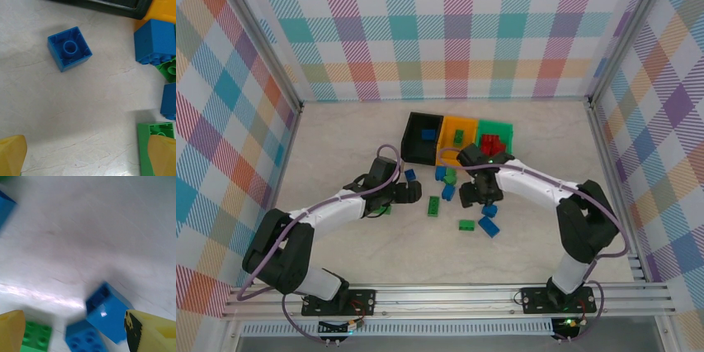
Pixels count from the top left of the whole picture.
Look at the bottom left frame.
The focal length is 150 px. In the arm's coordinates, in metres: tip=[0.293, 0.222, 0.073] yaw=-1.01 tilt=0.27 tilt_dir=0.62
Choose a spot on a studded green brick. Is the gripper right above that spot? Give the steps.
Studded green brick: pixel (38, 337)
Where the gripper would land: (75, 285)
Error right in the image ≈ -0.037 m
Error up in the image ≈ -0.048 m
Image right, in the arm's axes = (cos(yaw), sin(yaw)) = (cos(-1.01), sin(-1.01)) = (0.532, -0.847)
Image up, in the arm's axes = (-sin(yaw), cos(yaw)) = (0.847, 0.532)
Move = error right × image right + error up × image up = -0.037 × (0.532, -0.847) + (-0.048) × (0.847, 0.532) = (-0.060, 0.006) m
New position = tip + move = (0.293, 0.222) + (-0.060, 0.006) = (0.233, 0.228) m
Distance to move = √((-0.060)² + 0.006²) = 0.060 m
Lined up (within 0.02 m)? 0.060 ≥ 0.02, so no
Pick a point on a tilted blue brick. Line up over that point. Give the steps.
Tilted blue brick: pixel (108, 310)
Where the gripper would land: (75, 285)
Error right in the image ≈ 0.027 m
Error up in the image ≈ -0.011 m
Image right, in the arm's axes = (cos(yaw), sin(yaw)) = (cos(-1.01), sin(-1.01)) = (0.532, -0.847)
Image up, in the arm's axes = (-sin(yaw), cos(yaw)) = (0.847, 0.532)
Move = error right × image right + error up × image up = 0.027 × (0.532, -0.847) + (-0.011) × (0.847, 0.532) = (0.005, -0.029) m
New position = tip + move = (0.293, 0.222) + (0.005, -0.029) = (0.298, 0.193) m
Distance to move = √(0.005² + (-0.029)²) = 0.029 m
Lined up already (within 0.02 m)? 0.029 ≥ 0.02, so no
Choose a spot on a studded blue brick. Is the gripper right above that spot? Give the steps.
Studded blue brick: pixel (81, 338)
Where the gripper would land: (75, 285)
Error right in the image ≈ 0.006 m
Error up in the image ≈ -0.050 m
Image right, in the arm's axes = (cos(yaw), sin(yaw)) = (cos(-1.01), sin(-1.01)) = (0.532, -0.847)
Image up, in the arm's axes = (-sin(yaw), cos(yaw)) = (0.847, 0.532)
Move = error right × image right + error up × image up = 0.006 × (0.532, -0.847) + (-0.050) × (0.847, 0.532) = (-0.039, -0.032) m
New position = tip + move = (0.293, 0.222) + (-0.039, -0.032) = (0.254, 0.190) m
Distance to move = √((-0.039)² + (-0.032)²) = 0.050 m
Lined up (within 0.02 m)? 0.050 ≥ 0.02, so no
